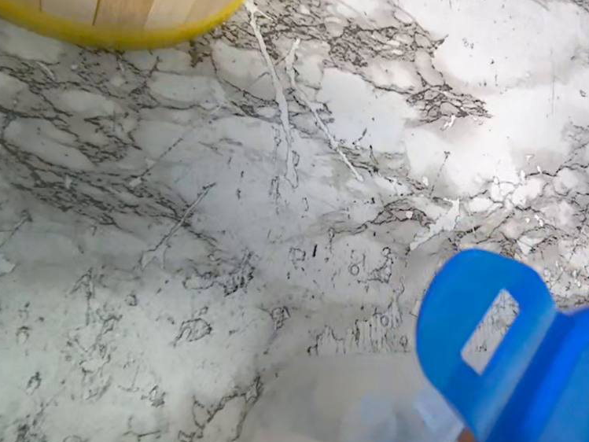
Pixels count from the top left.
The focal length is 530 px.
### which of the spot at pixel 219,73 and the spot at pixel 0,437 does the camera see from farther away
spot at pixel 219,73

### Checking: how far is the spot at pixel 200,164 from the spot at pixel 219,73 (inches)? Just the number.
1.7

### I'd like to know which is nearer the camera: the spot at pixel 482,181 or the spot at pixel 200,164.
spot at pixel 200,164

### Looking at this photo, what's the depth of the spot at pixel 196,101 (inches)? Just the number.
9.7

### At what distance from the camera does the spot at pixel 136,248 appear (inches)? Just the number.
9.0

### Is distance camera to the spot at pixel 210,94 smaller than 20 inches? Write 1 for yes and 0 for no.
1

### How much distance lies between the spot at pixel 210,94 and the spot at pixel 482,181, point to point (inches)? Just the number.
6.7

